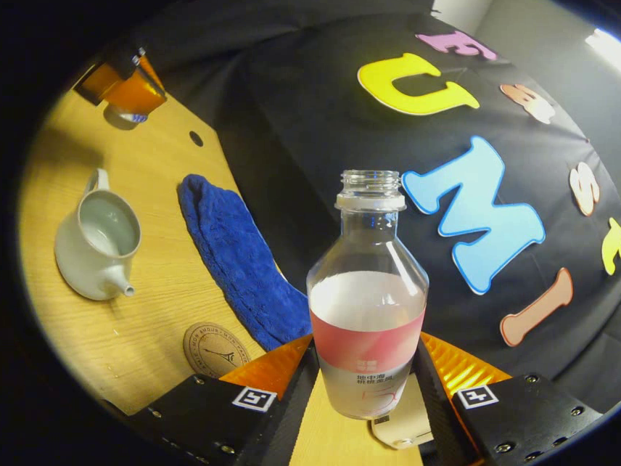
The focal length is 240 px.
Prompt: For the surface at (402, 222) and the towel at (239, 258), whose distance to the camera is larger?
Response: surface at (402, 222)

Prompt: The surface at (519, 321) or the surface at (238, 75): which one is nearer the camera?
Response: surface at (519, 321)

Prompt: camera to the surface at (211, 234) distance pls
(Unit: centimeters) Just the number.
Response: 30.9

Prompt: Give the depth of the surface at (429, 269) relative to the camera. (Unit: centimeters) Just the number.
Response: 38.1

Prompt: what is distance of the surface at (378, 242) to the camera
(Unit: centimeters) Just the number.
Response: 9.6

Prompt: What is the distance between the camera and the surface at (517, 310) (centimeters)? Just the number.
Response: 32.0

